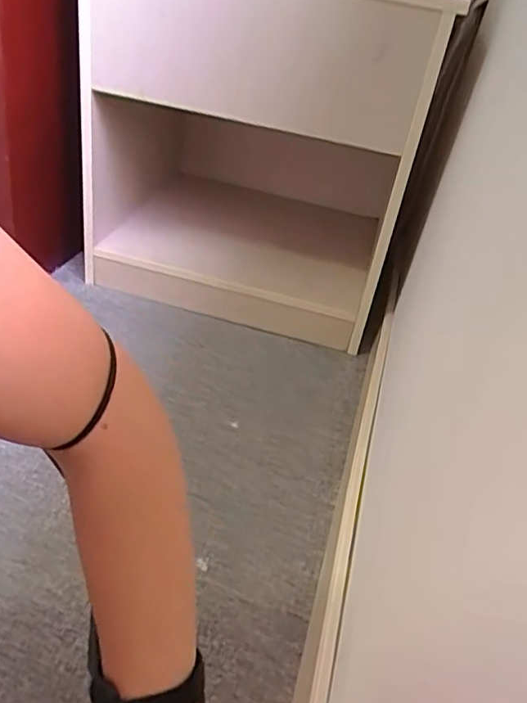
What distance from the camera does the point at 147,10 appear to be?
0.918 m

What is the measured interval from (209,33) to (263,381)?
54.3cm

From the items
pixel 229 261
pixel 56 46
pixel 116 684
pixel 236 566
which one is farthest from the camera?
pixel 229 261

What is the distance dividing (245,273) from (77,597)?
30.57 inches

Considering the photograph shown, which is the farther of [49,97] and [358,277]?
[358,277]

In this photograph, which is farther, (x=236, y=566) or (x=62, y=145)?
(x=62, y=145)

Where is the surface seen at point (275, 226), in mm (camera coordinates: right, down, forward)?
(27, -280, 1316)

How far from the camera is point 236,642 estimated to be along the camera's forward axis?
0.605 meters

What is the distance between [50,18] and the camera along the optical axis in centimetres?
92.7

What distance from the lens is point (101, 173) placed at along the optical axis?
42.05 inches

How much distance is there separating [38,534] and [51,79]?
29.01 inches

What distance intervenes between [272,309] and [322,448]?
0.993 feet

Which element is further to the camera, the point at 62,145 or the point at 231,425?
the point at 62,145

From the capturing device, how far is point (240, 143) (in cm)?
122.9

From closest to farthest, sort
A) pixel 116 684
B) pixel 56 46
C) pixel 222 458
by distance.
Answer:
1. pixel 116 684
2. pixel 222 458
3. pixel 56 46

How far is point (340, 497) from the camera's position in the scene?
78.2 centimetres

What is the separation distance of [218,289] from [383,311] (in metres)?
0.298

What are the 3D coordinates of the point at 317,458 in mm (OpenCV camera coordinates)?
(74, 149, 829)

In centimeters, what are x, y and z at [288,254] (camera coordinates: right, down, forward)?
(5.2, -20.2, 122.5)

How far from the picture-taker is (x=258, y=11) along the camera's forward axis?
802 millimetres

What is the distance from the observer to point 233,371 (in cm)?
98.2

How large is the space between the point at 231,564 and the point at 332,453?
9.08 inches

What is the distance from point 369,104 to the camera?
32.20 inches
